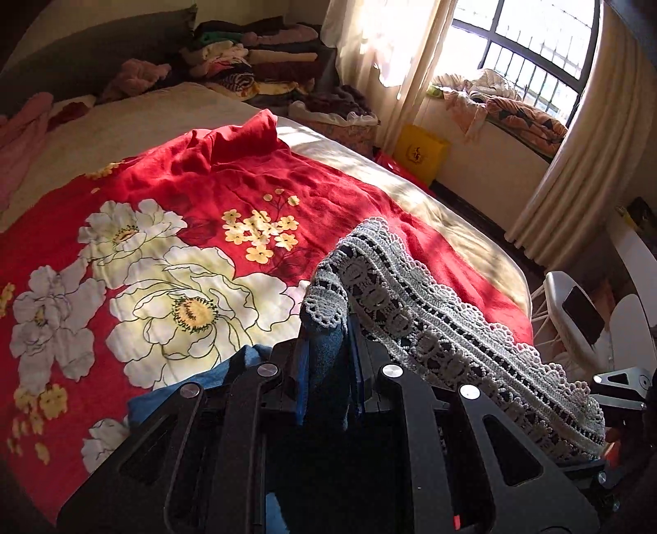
The camera sees the yellow bag at (419,152) at a depth of 1380 mm.
Of the spot at pixel (370,384) and the bed at (472,242), the shallower in depth is the spot at pixel (370,384).
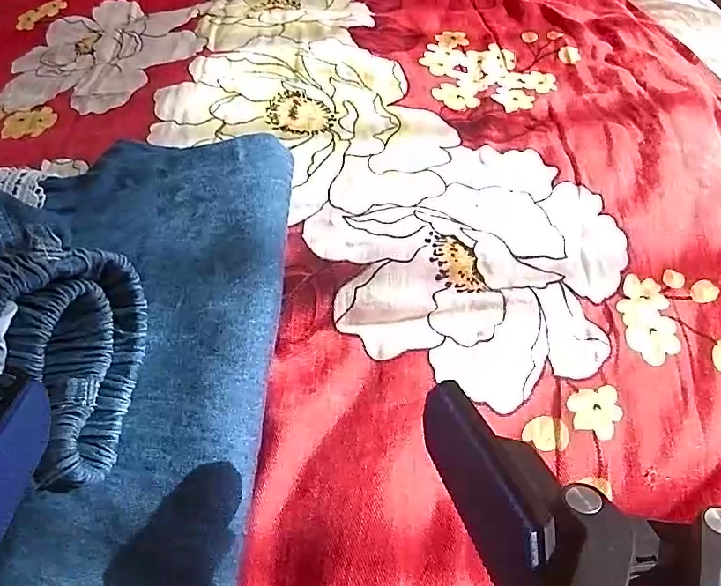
The camera sees the pants at (155,369) at a depth of 187 mm.
Of the spot at pixel (184,136) and the spot at pixel (667,422), the shallower in depth is the spot at pixel (667,422).
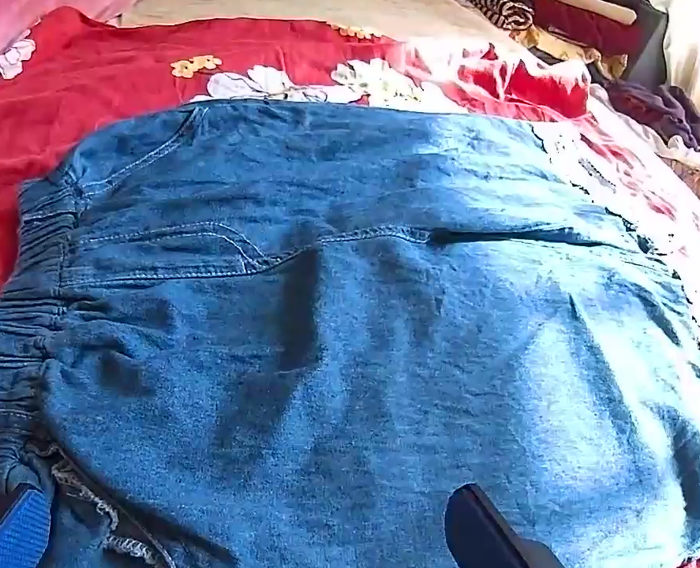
The camera sees the spot at pixel (548,345) at a depth of 243 mm.
Of the spot at pixel (525,548) and the spot at pixel (454,566), the shallower in depth is the spot at pixel (525,548).
